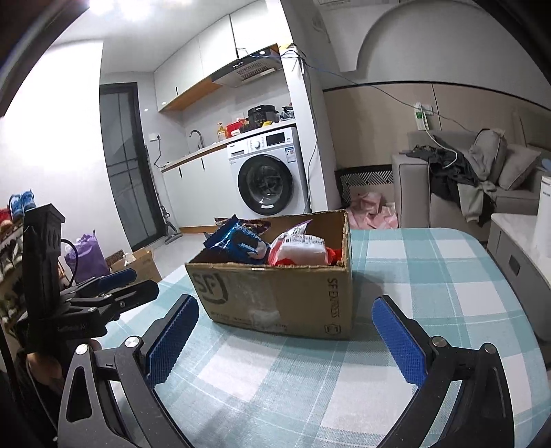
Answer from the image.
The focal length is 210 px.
[INFO] measured depth of the spot at <206, 73> (centimetres): 170
[INFO] the spot at <341, 80> range from camera (centimetres): 162
[INFO] farther of the spot at <334, 159> and the spot at <414, 315>: spot at <334, 159>
[INFO] Euclidean distance the spot at <206, 73> to the spot at <150, 248> (centimetres): 225
[INFO] the spot at <150, 248> depth (centimetres): 234
[INFO] more remote of the spot at <153, 298> and the spot at <268, 167>: spot at <268, 167>
[INFO] 3D distance between the spot at <414, 315> and the spot at <153, 298> (centimetres): 33
